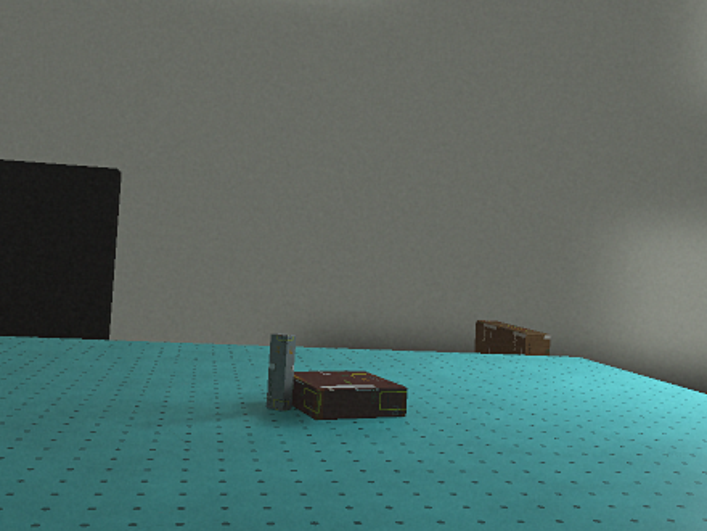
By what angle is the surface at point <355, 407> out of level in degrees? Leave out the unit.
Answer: 90
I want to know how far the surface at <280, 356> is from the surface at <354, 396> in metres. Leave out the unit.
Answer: 0.064
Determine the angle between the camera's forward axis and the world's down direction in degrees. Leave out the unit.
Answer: 89
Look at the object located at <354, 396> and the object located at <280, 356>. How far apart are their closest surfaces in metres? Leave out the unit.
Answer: 0.005
